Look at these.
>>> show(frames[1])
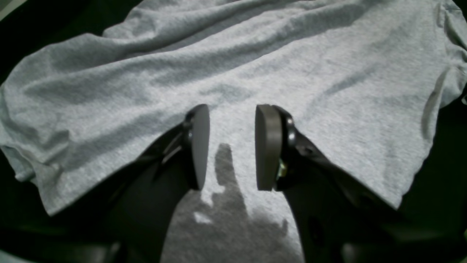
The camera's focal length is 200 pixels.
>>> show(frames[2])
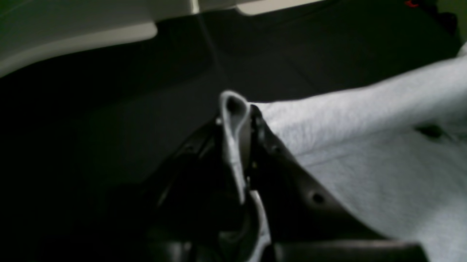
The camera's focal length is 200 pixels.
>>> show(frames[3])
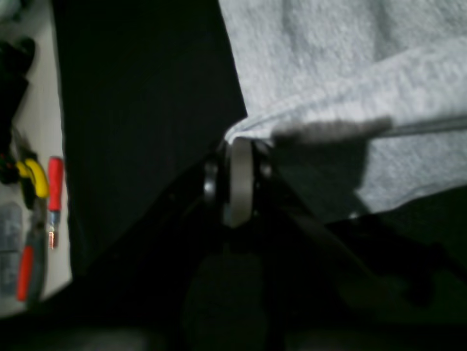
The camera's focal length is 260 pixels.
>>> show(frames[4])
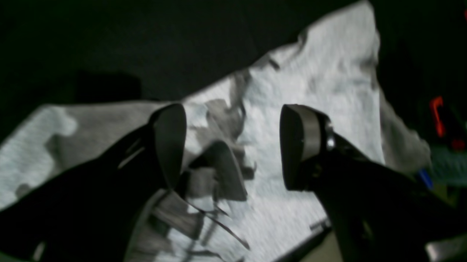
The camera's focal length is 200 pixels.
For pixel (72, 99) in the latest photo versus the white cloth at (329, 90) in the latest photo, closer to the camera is pixel (72, 99) in the latest photo.
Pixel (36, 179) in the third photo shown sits 0.433 meters from the camera.
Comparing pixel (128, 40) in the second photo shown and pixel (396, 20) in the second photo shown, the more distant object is pixel (396, 20) in the second photo shown.
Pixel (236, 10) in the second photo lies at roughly 0.507 meters from the camera.
